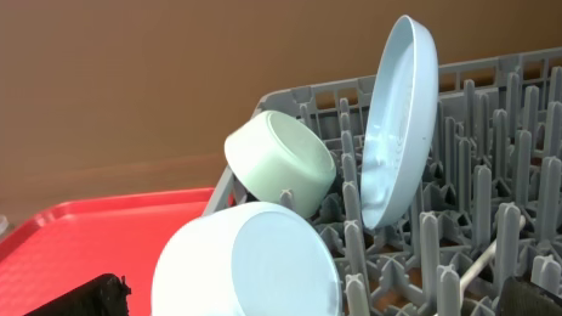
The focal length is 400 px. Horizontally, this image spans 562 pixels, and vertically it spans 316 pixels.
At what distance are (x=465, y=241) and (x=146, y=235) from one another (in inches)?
14.02

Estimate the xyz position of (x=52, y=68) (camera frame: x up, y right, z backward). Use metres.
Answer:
(0.142, -0.360, -0.647)

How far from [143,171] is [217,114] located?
15.8cm

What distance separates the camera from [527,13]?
0.495 m

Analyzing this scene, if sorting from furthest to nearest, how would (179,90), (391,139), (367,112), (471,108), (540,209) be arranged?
1. (179,90)
2. (367,112)
3. (471,108)
4. (391,139)
5. (540,209)

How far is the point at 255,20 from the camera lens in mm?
555

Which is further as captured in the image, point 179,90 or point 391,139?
point 179,90

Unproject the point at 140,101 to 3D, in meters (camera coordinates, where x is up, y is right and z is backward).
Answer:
(0.091, -0.224, -0.649)

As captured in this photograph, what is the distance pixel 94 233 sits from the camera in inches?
20.36

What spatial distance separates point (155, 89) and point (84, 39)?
0.126m

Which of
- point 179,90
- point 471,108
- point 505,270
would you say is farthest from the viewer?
point 179,90

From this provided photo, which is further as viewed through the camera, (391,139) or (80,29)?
(80,29)

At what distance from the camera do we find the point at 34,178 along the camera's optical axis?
29.29 inches

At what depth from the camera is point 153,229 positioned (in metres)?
0.493

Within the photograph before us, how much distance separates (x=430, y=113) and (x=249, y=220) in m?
0.142

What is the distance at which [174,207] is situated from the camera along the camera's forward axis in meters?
0.531

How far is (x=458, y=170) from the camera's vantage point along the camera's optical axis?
408 mm

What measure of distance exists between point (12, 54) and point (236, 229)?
61.6cm

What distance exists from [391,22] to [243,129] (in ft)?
0.923

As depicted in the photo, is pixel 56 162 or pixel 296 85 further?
pixel 56 162

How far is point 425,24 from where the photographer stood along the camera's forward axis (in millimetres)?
522

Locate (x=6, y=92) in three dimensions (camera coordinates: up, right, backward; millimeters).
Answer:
(108, -454, -685)

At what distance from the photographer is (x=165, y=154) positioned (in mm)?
691
